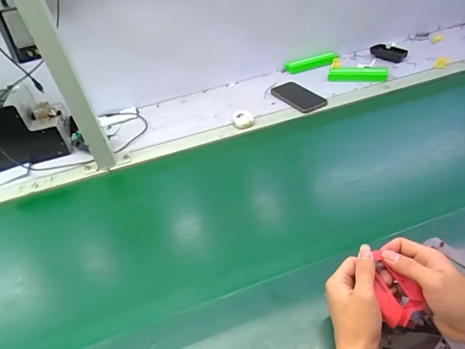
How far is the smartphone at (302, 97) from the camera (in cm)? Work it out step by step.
Edge pixels: (270, 89), (327, 103)
Real span parallel to the image plane ~ 15.3 cm
Span in the image = sqrt((327 - 270)**2 + (103 - 89)**2) = 59 px
Focal length ~ 350 px
Distance from the camera = focal length * real span / span in the image = 350 * 15.3 / 59 = 90.8 cm
